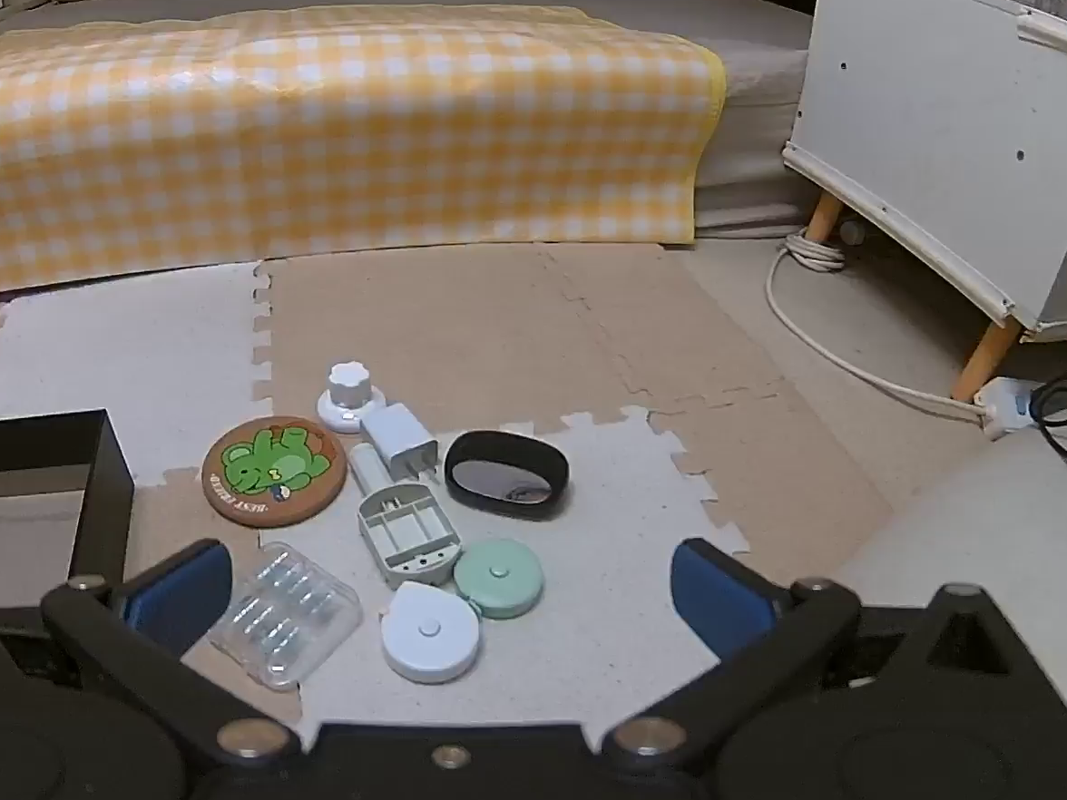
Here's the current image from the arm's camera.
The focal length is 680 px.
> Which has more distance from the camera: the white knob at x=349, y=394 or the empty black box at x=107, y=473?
white knob
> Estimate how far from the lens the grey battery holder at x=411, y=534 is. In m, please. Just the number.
0.39
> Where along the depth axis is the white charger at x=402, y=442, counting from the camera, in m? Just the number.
0.44
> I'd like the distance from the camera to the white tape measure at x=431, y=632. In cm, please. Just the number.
34
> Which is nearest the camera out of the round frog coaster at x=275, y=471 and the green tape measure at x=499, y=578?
green tape measure
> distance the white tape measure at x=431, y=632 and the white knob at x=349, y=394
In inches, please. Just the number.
8
